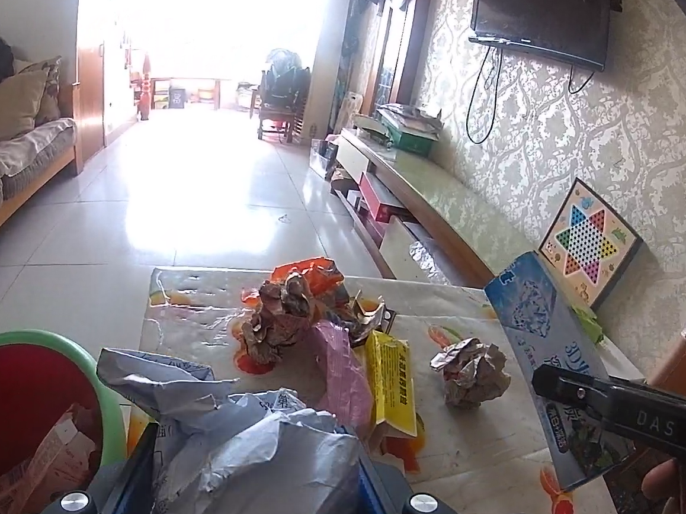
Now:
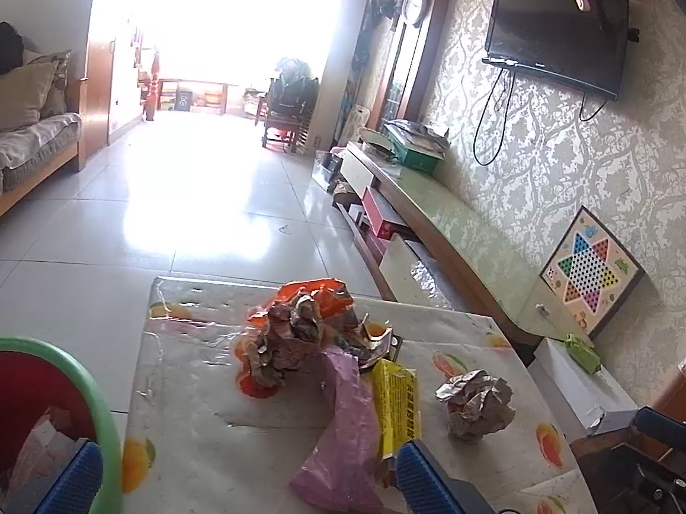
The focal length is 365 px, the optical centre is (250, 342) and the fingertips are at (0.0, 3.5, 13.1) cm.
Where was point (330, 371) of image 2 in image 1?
[321, 343]
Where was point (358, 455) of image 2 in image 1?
[350, 421]
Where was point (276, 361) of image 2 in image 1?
[271, 337]
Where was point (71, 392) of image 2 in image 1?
[79, 378]
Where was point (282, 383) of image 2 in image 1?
[279, 359]
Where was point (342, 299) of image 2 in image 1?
[332, 275]
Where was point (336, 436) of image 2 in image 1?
[328, 404]
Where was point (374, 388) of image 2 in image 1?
[367, 359]
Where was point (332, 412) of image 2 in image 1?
[325, 382]
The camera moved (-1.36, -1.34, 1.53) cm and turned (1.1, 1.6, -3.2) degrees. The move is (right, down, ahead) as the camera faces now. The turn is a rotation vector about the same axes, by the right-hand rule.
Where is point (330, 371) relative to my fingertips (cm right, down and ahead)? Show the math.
Match in image 1: (321, 343)
Lens distortion: small
With the camera's turn undone = (321, 343) rotated by (-1.1, -1.6, 3.2) degrees = (310, 354)
Parallax in x = 310 − 330 = -20 px
Pixels from centre = 310 − 250 = 60 px
Depth = (focal length × move right − pixels from centre × move ahead) ÷ parallax = (365 × (-1.36) − 60 × 1.53) ÷ (-20) = (-496.4 − 91.8) ÷ (-20) = -588.2 ÷ (-20) = 29.4 cm
Right of the camera = (x − centre x) × depth ÷ focal length = (330 − 250) × 29.4 ÷ 365 = 6.4 cm
Down from the camera = (y − centre y) × depth ÷ focal length = (371 − 342) × 29.4 ÷ 365 = 2.3 cm
Offset = (right, down, depth) − fingertips = (6.4, 2.3, 29.4) − (0.0, 3.5, 13.1) = (6.4, -1.2, 16.3) cm
Is that point where the fingertips would close? no
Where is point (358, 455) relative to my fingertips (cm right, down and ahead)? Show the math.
Match in image 1: (350, 421)
Lens distortion: too large to triangulate
Depth by eye ≈ 24.2 cm
Right of the camera ≈ 7.6 cm
Down from the camera ≈ 8.0 cm
Offset = (right, down, depth) − fingertips = (7.6, 8.0, 24.2) − (0.0, 3.5, 13.1) = (7.6, 4.5, 11.1) cm
Is that point where the fingertips would close? no
